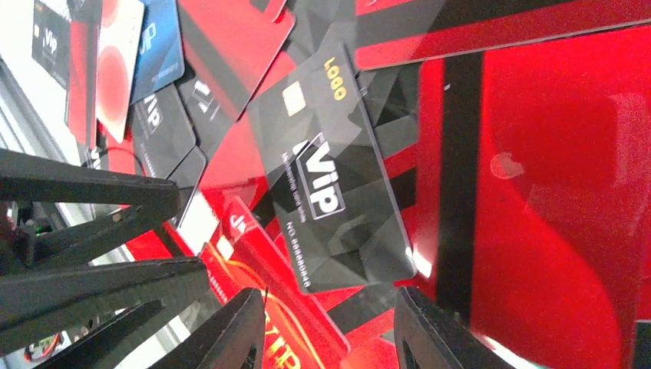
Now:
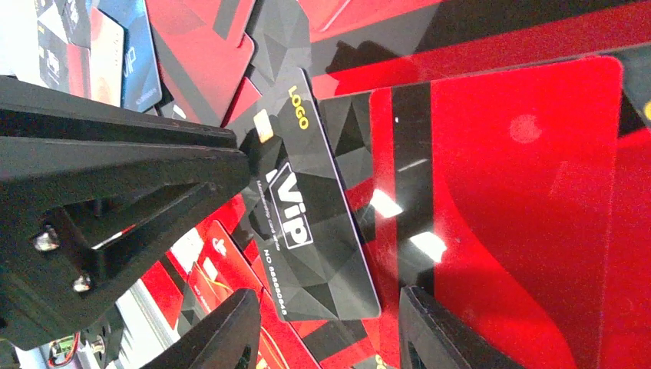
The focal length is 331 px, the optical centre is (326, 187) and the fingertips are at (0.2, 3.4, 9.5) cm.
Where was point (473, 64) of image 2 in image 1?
[525, 33]
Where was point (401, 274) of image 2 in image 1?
[440, 234]
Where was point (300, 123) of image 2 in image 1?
[336, 94]
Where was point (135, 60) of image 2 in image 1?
[155, 36]
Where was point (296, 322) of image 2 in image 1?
[321, 293]
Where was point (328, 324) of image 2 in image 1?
[357, 291]
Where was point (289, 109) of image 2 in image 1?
[323, 81]
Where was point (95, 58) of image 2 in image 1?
[105, 34]
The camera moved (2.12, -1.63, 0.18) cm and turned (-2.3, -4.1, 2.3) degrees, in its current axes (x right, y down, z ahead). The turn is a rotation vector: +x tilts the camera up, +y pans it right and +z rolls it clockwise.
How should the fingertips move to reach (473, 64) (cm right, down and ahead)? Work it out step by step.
Match in image 1: (525, 33)
Lens distortion: small
Without the rotation = (525, 33) rotated by (2.3, 4.1, -2.3) degrees = (556, 0)
Disparity in x = 556 - 473 = 83 px
Pixels from centre = 556 - 326 = 230 px
Depth = (focal length × move right - pixels from centre × move ahead) / disparity = (331 × 2.12 - 230 × 0.18) / 83 = (701.72 - 41.4) / 83 = 660.32 / 83 = 8.0 cm
Right of the camera = (x - centre x) × depth / focal length = (473 - 326) × 8.0 / 331 = 3.6 cm
Down from the camera = (y - centre y) × depth / focal length = (64 - 187) × 8.0 / 331 = -3.0 cm
From the fingertips = (right, down, depth) - fingertips = (3.6, -3.0, 8.0) - (0.2, 3.4, 9.5) = (3.4, -6.4, -1.5) cm
Between the fingers? no
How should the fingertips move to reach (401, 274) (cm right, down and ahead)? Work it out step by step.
Match in image 1: (440, 234)
Lens distortion: small
Without the rotation = (440, 234) rotated by (2.3, 4.1, -2.3) degrees = (468, 216)
Disparity in x = 468 - 401 = 67 px
Pixels from centre = 468 - 326 = 142 px
Depth = (focal length × move right - pixels from centre × move ahead) / disparity = (331 × 2.12 - 142 × 0.18) / 67 = (701.72 - 25.56) / 67 = 676.16 / 67 = 10.1 cm
Right of the camera = (x - centre x) × depth / focal length = (401 - 326) × 10.1 / 331 = 2.3 cm
Down from the camera = (y - centre y) × depth / focal length = (274 - 187) × 10.1 / 331 = 2.7 cm
From the fingertips = (right, down, depth) - fingertips = (2.3, 2.7, 10.1) - (0.2, 3.4, 9.5) = (2.1, -0.7, 0.6) cm
Between the fingers? maybe
